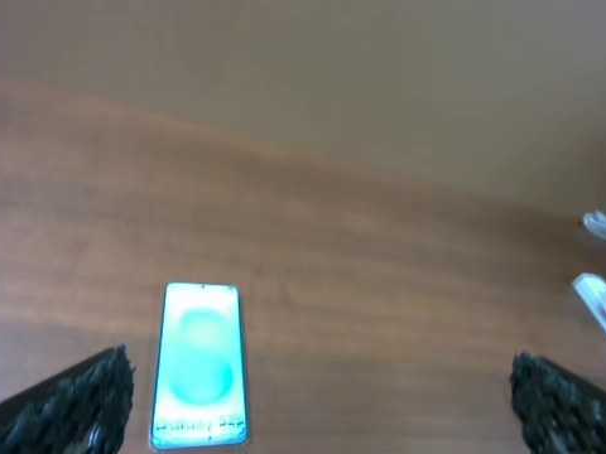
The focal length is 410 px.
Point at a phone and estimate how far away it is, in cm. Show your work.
Location: (200, 389)
Edges: (158, 366), (243, 366)
Size in the image = 243 − 158 = 85 px
Real size ≈ 6.7 cm
Depth = focal length × real size ÷ size in the image = 410 × 6.7 ÷ 85 = 32.3 cm
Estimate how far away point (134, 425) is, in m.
0.29
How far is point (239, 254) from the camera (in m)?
0.46
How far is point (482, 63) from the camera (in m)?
0.61
